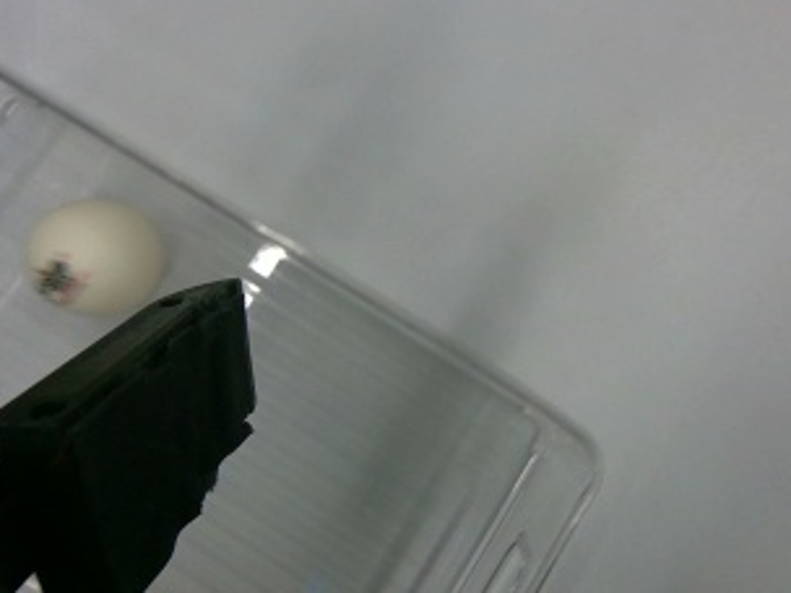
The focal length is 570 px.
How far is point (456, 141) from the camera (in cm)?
22.4
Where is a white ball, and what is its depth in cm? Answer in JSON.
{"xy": [94, 253], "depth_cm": 21.5}
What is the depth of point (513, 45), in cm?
22.8
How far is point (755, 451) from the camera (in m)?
0.216
